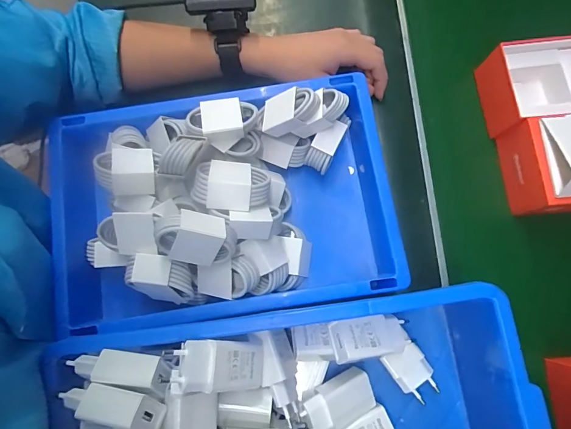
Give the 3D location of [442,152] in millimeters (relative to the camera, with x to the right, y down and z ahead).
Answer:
(195, -77, 457)

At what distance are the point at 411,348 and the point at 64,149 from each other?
0.383m

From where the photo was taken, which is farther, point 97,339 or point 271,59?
point 271,59

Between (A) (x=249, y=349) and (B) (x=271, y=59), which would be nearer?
(A) (x=249, y=349)

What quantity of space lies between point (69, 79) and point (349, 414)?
41.9 cm

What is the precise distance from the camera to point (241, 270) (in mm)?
312

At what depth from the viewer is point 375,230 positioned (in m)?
0.385

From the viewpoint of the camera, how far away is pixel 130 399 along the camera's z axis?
25.2cm

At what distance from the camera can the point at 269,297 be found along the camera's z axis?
31.9 cm

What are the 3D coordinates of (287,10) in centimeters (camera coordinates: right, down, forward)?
(0.3, -24.7, 44.8)

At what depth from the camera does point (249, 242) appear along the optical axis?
333 millimetres

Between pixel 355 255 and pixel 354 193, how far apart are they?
0.067 metres

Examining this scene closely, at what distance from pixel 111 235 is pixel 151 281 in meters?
0.059

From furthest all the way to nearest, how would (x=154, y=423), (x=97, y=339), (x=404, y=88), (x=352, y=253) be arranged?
(x=404, y=88) > (x=352, y=253) > (x=97, y=339) > (x=154, y=423)

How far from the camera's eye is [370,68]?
1.273ft

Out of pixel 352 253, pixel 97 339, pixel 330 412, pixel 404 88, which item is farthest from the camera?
pixel 404 88

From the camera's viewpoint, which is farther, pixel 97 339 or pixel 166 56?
pixel 166 56

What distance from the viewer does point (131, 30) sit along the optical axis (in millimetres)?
385

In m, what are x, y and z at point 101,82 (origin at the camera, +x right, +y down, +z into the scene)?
(-0.193, -0.138, 0.387)

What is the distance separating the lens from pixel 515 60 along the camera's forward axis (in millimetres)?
405

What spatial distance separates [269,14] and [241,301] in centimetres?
34.5

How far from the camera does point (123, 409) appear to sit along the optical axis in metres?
0.249

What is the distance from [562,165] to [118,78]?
44.7 centimetres
